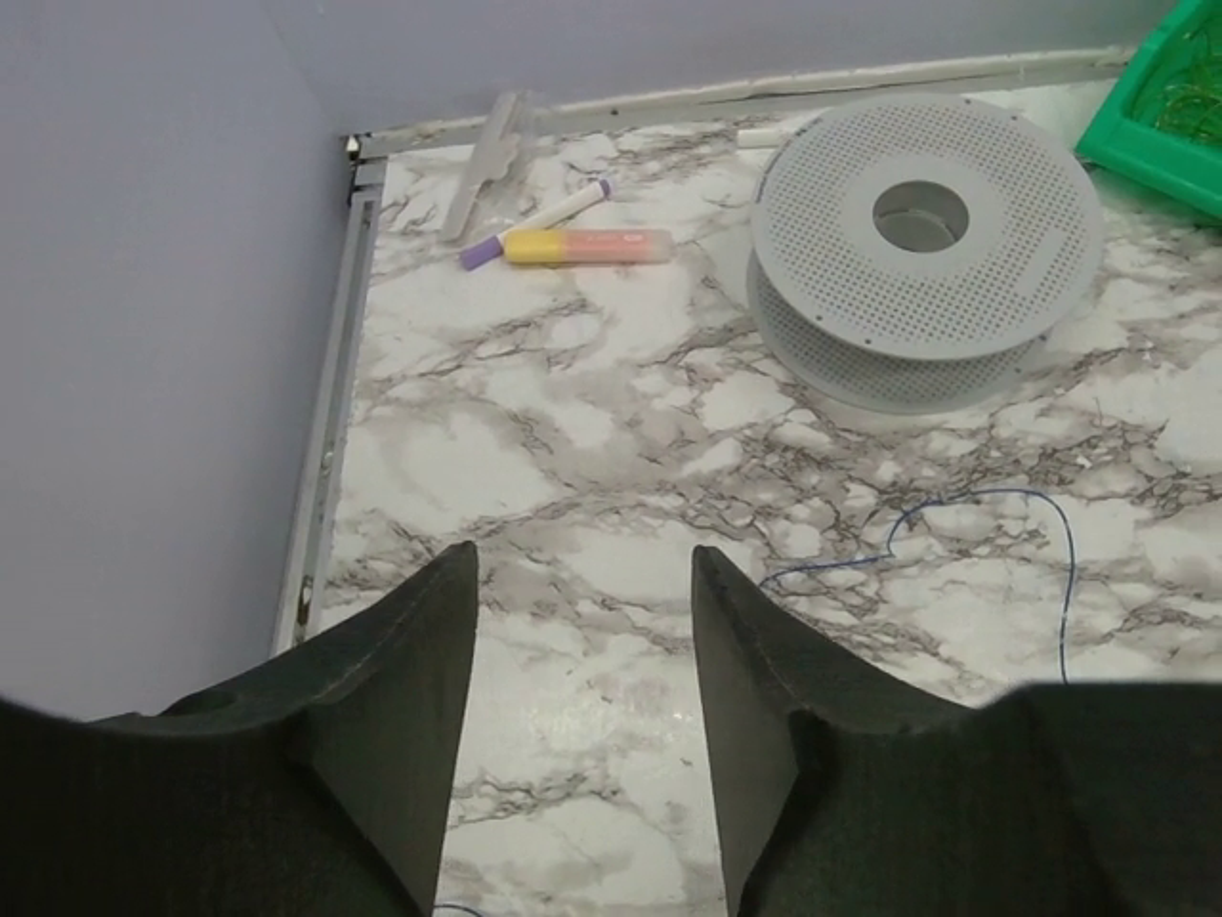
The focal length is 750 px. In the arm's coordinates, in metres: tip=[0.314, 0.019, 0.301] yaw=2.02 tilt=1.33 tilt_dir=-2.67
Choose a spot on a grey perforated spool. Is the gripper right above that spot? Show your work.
Grey perforated spool: pixel (927, 228)
Where the gripper would land: (662, 734)
Gap right in the picture ~ 0.175 m
Gap up in the picture ~ 0.283 m
Picture right, in the arm's axes = (cos(yaw), sin(yaw)) = (cos(2.02), sin(2.02)) = (-0.434, 0.901)
Picture up, in the arm's axes = (-sin(yaw), cos(yaw)) = (-0.901, -0.434)
Move = gap right * picture right + gap up * picture up = 0.175 * (-0.434, 0.901) + 0.283 * (-0.901, -0.434) = (-0.331, 0.035) m
New position = tip + move = (0.314, 0.019) + (-0.331, 0.035) = (-0.017, 0.054) m
Distance to move = sqrt((-0.331)**2 + 0.035**2) = 0.333 m
Lined up (within 0.02 m)? 0.333 >= 0.02, so no
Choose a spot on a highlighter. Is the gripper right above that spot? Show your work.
Highlighter: pixel (527, 247)
Where the gripper would land: (662, 734)
Gap right in the picture ~ -0.083 m
Gap up in the picture ~ 0.324 m
Picture right, in the arm's axes = (cos(yaw), sin(yaw)) = (cos(2.02), sin(2.02)) = (-0.434, 0.901)
Picture up, in the arm's axes = (-sin(yaw), cos(yaw)) = (-0.901, -0.434)
Move = gap right * picture right + gap up * picture up = -0.083 * (-0.434, 0.901) + 0.324 * (-0.901, -0.434) = (-0.256, -0.215) m
New position = tip + move = (0.314, 0.019) + (-0.256, -0.215) = (0.058, -0.196) m
Distance to move = sqrt((-0.256)**2 + (-0.215)**2) = 0.334 m
Lined up (within 0.02 m)? 0.334 >= 0.02, so no
